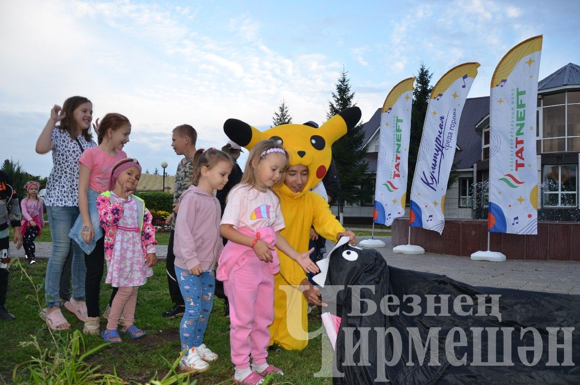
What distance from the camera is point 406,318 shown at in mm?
2695

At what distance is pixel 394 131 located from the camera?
42.1 ft

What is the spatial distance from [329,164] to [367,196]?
24.1 m

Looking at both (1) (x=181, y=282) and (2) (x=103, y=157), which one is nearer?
(1) (x=181, y=282)

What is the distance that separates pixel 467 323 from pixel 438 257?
9199mm

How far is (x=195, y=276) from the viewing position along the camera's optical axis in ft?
10.9

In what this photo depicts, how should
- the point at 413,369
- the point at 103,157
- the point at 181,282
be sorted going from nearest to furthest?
1. the point at 413,369
2. the point at 181,282
3. the point at 103,157

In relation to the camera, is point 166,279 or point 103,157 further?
point 166,279

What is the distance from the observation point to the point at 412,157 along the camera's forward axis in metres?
27.0

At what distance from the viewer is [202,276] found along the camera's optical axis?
137 inches

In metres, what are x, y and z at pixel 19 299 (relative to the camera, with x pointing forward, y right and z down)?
(5.27, -3.20, 1.26)

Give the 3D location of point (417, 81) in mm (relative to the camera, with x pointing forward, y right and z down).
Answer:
(28453, 8138, -7073)

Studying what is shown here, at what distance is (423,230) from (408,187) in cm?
1494

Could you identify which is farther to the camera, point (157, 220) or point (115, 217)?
point (157, 220)

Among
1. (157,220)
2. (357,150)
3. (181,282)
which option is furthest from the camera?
(357,150)

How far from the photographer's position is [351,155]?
2830 cm

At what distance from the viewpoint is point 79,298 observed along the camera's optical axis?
4.39 m

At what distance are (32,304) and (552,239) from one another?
10.9 m

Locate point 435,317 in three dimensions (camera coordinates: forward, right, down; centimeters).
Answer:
(267, 87, 75)

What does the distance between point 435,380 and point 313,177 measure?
6.21 ft

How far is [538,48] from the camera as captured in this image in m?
9.78

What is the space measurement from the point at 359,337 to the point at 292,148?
166 centimetres

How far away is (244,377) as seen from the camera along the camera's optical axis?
9.71 ft
